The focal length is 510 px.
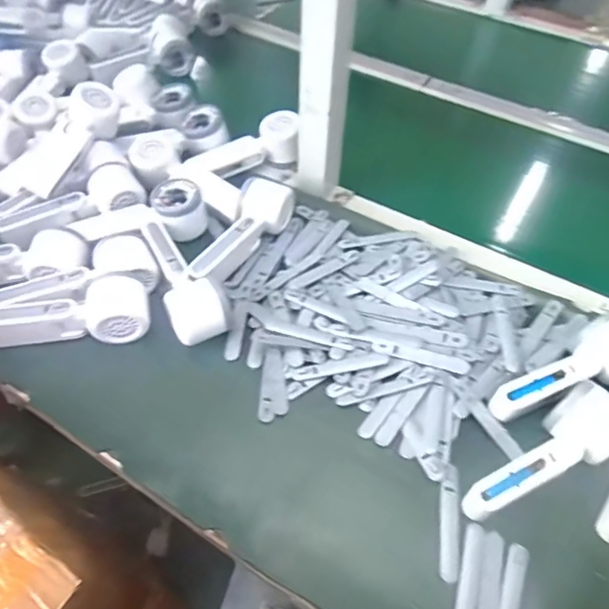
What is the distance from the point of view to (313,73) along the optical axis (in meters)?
0.55

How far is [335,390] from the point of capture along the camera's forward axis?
49.5 cm

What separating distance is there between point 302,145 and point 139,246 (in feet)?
0.77

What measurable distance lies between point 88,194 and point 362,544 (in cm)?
48.8

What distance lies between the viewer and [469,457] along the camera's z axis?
1.505ft

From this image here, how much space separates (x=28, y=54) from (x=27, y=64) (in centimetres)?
1.7

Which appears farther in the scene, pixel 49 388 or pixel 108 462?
pixel 49 388

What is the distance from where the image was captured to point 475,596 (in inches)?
15.46

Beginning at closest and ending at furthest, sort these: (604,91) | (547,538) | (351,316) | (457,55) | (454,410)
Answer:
1. (547,538)
2. (454,410)
3. (351,316)
4. (604,91)
5. (457,55)

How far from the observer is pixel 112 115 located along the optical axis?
2.111 feet

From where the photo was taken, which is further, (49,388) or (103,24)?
(103,24)

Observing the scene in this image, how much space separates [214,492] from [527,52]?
3.514 feet

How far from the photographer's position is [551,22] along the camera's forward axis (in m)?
1.03

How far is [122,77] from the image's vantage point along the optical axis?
0.75 m

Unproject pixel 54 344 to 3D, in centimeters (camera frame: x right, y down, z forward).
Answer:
(-26.2, 4.3, 52.3)

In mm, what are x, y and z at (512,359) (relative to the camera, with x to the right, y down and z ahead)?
(210, 56, 519)

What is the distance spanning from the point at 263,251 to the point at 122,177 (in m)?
0.20

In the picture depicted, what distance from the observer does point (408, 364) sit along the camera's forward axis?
508 mm

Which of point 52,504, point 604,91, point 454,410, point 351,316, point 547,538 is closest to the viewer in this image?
point 547,538

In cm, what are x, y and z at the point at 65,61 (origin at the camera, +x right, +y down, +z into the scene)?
(-35.3, -35.8, 74.9)

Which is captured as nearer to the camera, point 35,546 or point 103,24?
point 35,546

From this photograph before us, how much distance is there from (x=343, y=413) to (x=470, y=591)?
176 millimetres

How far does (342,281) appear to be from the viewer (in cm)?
57.1
